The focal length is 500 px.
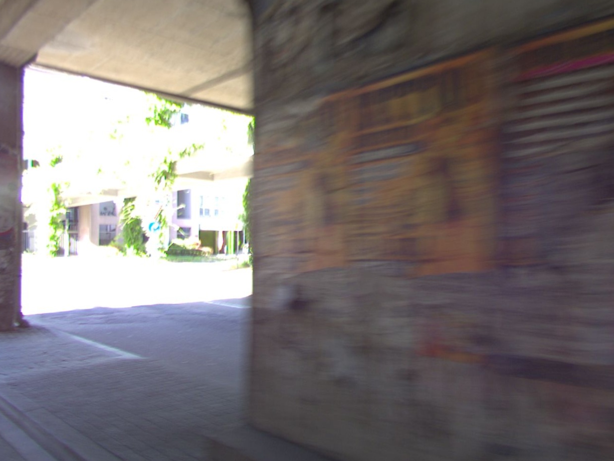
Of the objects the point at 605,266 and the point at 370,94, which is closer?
the point at 605,266

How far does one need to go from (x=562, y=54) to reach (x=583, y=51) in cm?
7

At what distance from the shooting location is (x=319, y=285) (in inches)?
551

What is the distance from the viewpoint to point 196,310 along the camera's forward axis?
11.8 m

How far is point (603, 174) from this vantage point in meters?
1.62

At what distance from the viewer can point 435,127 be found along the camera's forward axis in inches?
81.0

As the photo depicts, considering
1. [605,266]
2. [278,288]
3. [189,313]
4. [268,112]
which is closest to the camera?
[605,266]

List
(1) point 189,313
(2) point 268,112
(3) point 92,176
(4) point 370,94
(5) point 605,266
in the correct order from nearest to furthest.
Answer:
(5) point 605,266, (4) point 370,94, (2) point 268,112, (1) point 189,313, (3) point 92,176

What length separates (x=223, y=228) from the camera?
167ft

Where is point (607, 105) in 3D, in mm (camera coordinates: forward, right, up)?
(1606, 1007, 408)

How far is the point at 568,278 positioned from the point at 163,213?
22.8 m

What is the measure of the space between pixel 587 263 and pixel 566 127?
47 cm

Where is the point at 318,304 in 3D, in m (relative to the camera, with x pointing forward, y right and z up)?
(12.87, 0.32, -1.88)

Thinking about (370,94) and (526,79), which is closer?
(526,79)

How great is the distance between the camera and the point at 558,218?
1.72m

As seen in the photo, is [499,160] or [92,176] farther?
[92,176]

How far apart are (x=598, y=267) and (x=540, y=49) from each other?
78 centimetres

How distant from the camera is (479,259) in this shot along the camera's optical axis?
188cm

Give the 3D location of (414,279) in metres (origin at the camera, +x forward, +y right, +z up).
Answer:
(16.11, 3.56, -1.56)

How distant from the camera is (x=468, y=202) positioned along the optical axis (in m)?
1.98

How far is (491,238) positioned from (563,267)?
0.96ft

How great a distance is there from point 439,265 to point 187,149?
20147 mm

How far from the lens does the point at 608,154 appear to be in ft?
5.27
